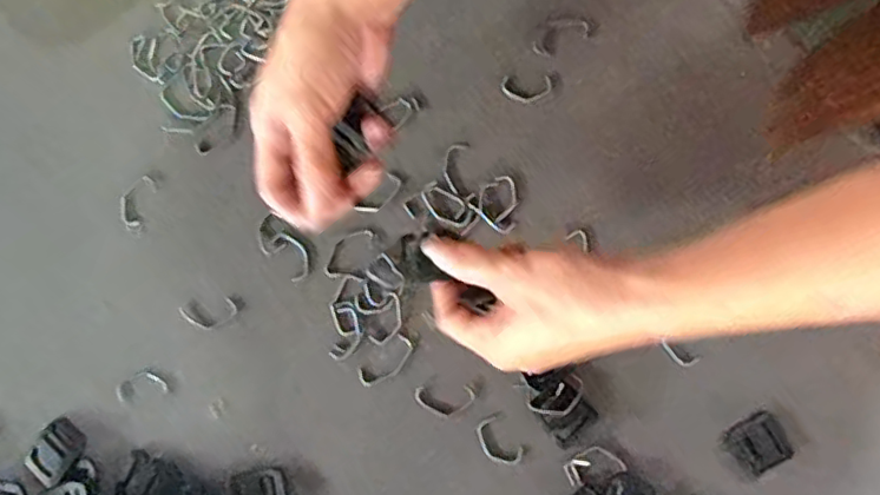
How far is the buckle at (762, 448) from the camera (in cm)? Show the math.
Edges: (733, 458), (783, 428)
Real span ~ 3.5 cm
Span in pixels = sqrt((783 - 733)**2 + (458 - 428)**2) = 58 px
Focal length ~ 700 px
Distance = focal length * real span / span in pixels = 700 * 3.5 / 58 = 42.2 cm
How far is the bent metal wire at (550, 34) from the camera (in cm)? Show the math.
Edges: (532, 50), (593, 22)
Real span ~ 4.5 cm
Span in pixels = sqrt((593 - 532)**2 + (50 - 22)**2) = 67 px
Distance = focal length * real span / span in pixels = 700 * 4.5 / 67 = 47.0 cm
